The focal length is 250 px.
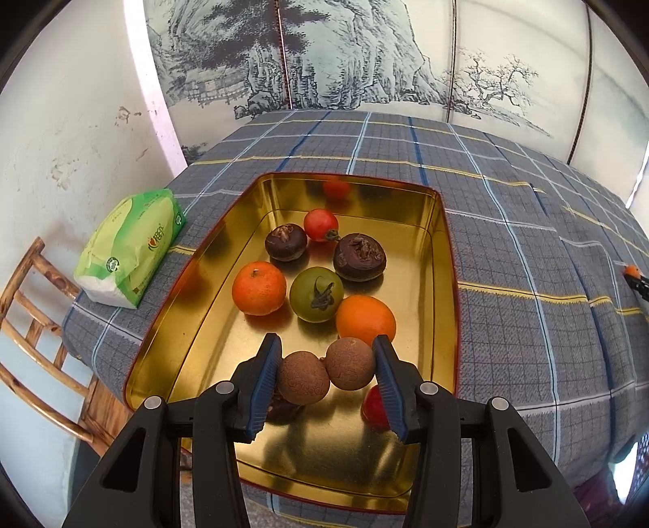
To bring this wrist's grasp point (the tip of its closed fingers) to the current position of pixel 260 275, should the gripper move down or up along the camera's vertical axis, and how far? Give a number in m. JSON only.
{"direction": "up", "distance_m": 0.034}

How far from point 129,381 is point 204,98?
90.6 cm

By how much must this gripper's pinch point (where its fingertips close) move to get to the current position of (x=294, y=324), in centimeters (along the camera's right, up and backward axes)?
(-2.3, -0.2, -5.1)

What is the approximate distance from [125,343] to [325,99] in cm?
77.3

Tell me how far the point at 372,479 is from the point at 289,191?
254mm

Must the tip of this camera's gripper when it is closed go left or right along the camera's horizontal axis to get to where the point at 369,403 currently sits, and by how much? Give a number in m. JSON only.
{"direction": "right", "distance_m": 0.025}

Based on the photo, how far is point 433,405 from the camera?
0.065 meters

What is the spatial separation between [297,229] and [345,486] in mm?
199

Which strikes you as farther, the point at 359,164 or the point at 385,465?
the point at 359,164

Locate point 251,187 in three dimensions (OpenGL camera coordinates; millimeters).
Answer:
(-70, 83, -219)

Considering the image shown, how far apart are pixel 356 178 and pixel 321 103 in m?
0.608

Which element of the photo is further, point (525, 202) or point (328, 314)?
point (525, 202)

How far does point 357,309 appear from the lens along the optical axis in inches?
5.84

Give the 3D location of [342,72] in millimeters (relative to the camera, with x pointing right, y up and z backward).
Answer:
(48, 586, -545)

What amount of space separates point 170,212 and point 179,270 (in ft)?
0.235

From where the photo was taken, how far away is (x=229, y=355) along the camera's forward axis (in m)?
0.167

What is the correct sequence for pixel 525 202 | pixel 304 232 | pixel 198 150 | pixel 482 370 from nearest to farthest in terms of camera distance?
1. pixel 482 370
2. pixel 304 232
3. pixel 525 202
4. pixel 198 150

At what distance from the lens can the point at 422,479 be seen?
0.133 feet

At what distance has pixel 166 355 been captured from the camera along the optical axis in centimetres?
14.0

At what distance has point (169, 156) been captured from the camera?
2.697 feet

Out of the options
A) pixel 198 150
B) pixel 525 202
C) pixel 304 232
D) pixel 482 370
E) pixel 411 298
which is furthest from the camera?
pixel 198 150

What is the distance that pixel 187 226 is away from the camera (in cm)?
27.1

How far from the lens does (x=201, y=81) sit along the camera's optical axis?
573 millimetres

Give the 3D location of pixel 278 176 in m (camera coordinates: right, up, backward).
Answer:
(-0.047, 0.098, -0.230)

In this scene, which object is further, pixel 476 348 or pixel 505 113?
pixel 505 113

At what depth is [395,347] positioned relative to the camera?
0.165 meters

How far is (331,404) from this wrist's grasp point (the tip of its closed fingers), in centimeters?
4.9
